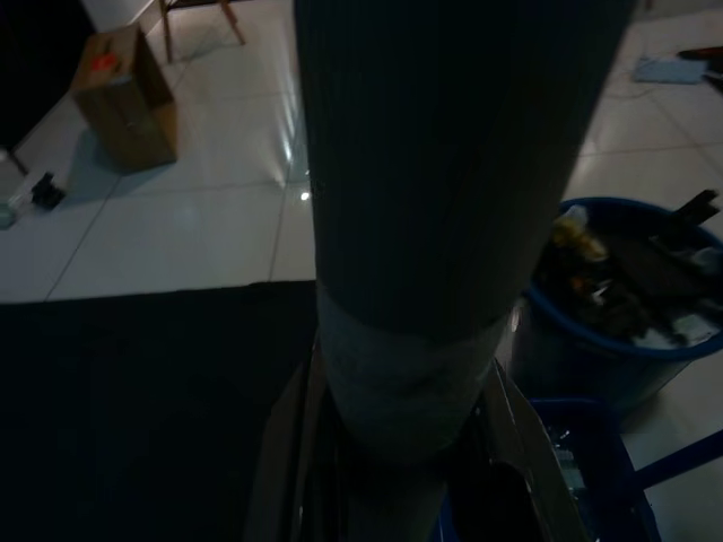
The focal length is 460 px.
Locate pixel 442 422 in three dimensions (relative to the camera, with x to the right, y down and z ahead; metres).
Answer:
(0.011, 0.021, 0.064)

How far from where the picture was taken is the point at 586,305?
1.778 feet

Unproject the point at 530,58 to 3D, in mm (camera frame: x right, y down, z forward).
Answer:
(16, -20, 43)

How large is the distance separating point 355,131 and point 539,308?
1.813 ft

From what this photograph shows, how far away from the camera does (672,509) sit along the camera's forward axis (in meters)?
0.599

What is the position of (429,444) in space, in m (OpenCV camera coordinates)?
(0.010, 0.025, 0.067)

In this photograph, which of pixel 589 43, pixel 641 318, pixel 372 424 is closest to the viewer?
pixel 589 43

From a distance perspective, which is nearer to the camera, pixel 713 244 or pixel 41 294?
pixel 713 244

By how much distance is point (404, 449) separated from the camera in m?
0.068

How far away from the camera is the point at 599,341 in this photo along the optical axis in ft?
1.646

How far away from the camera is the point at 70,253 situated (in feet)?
3.528

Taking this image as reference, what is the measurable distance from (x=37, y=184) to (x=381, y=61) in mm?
1442

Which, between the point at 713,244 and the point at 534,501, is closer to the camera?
the point at 534,501

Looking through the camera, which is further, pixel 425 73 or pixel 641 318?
pixel 641 318

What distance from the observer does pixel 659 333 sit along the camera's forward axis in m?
0.537

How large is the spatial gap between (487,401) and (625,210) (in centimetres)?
67.2

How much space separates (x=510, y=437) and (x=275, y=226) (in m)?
1.017

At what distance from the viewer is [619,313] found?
51.8 centimetres

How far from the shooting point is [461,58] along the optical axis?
0.043m

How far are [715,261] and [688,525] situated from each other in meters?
0.343

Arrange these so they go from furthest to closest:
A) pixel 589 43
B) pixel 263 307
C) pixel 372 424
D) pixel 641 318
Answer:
pixel 263 307, pixel 641 318, pixel 372 424, pixel 589 43

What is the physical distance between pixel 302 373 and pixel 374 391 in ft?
0.058

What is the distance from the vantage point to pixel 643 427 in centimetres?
66.7
